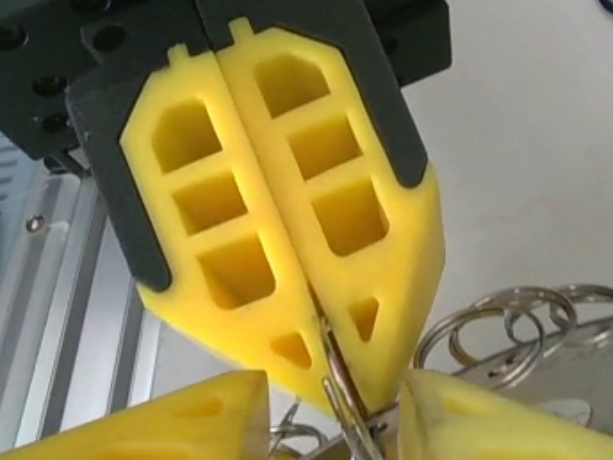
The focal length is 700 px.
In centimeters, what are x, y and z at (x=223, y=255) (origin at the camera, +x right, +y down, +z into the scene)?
(-1.3, 0.4, 11.0)

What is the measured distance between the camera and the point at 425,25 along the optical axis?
6.05 inches

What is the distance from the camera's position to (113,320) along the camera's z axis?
316 mm

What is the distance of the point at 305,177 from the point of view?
0.116 meters

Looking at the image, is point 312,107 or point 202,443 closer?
point 202,443

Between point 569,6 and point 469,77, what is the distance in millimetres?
65

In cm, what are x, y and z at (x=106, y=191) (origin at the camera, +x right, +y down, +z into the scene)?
(-3.2, -0.6, 11.3)

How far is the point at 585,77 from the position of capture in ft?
1.017

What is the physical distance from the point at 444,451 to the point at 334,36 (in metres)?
0.068

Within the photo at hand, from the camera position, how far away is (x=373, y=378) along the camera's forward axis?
0.348 ft

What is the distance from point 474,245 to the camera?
0.937 feet

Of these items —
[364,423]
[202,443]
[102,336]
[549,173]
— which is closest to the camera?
[202,443]

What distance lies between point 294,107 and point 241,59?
0.044ft

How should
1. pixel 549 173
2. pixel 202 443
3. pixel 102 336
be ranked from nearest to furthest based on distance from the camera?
pixel 202 443
pixel 549 173
pixel 102 336

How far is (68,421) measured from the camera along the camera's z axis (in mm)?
297

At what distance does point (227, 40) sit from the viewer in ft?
0.372

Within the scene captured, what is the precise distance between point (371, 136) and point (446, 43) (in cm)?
6.2

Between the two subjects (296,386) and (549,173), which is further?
(549,173)

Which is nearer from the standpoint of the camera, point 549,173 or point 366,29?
point 366,29

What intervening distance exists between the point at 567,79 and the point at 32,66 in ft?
0.833

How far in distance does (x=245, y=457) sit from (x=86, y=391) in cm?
24.5

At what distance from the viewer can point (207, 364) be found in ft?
0.959

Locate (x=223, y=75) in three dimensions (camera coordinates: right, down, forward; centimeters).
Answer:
(-1.3, -2.5, 11.2)
